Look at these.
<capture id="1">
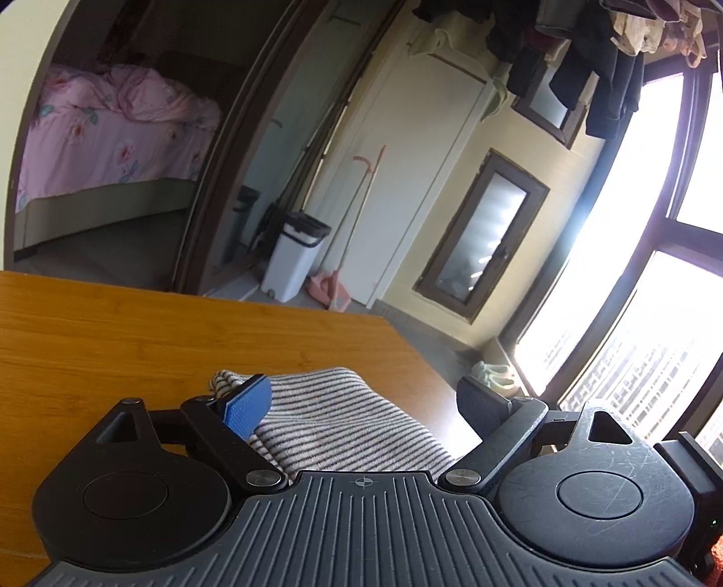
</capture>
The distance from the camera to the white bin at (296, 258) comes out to 1.50 m.
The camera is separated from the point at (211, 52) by 2.10 m.
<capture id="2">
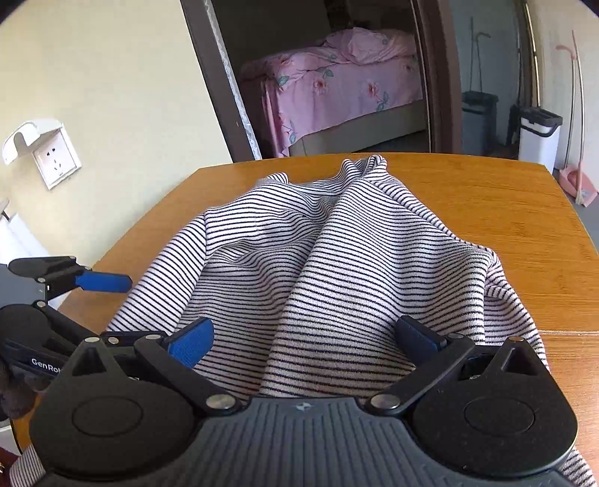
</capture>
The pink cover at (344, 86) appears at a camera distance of 1.23 m.
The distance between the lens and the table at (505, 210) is 0.22 m.
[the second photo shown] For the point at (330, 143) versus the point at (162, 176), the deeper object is the point at (330, 143).
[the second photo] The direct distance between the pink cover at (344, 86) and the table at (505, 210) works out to 1.30 m.
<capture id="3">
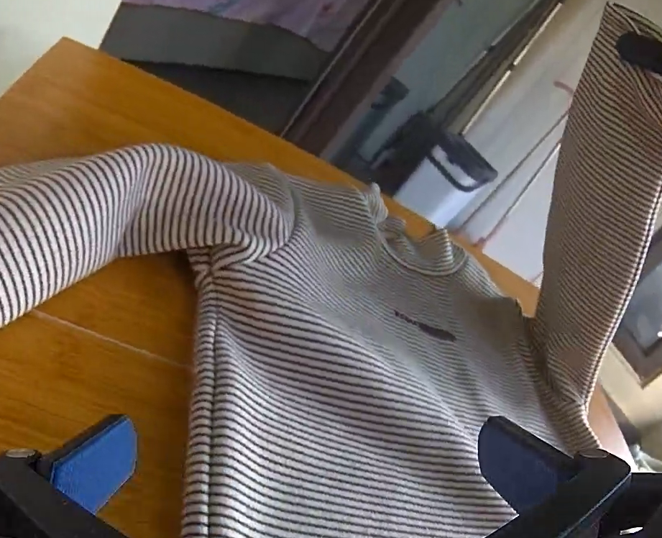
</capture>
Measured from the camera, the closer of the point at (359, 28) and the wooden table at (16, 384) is the wooden table at (16, 384).
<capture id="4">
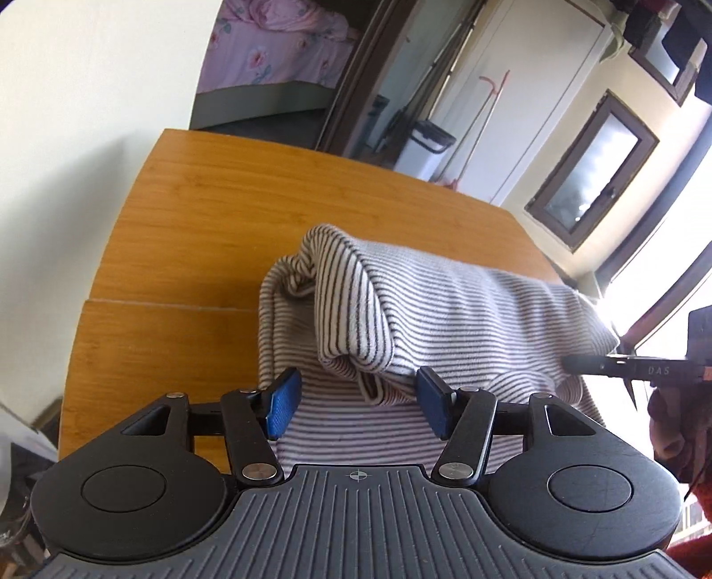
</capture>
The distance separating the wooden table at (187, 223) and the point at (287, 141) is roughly 1.45 m.
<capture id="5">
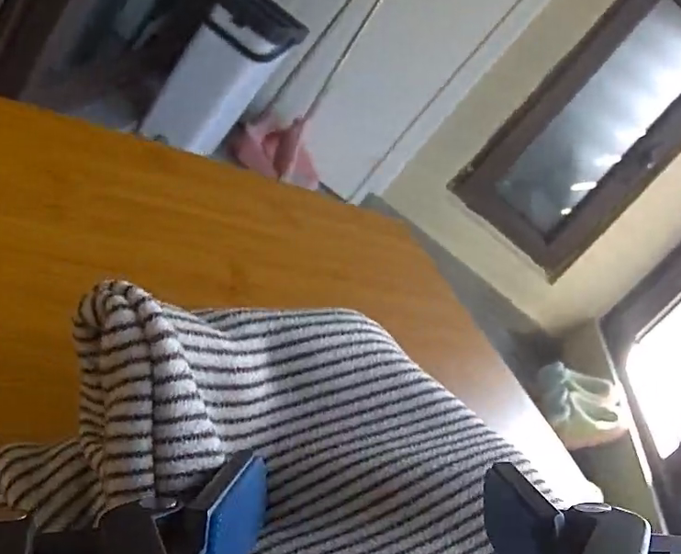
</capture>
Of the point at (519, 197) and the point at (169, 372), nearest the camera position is the point at (169, 372).
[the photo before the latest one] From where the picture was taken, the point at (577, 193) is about 1.63 m away.
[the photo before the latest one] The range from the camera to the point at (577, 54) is 1.14 m.
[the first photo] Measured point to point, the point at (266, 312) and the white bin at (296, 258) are 1.13 m apart.
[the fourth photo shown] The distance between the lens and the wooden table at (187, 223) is 0.24 m.
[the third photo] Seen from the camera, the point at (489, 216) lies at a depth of 1.92 m.
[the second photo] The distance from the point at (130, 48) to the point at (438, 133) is 1.06 m.
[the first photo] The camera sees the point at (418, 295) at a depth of 2.04 m.
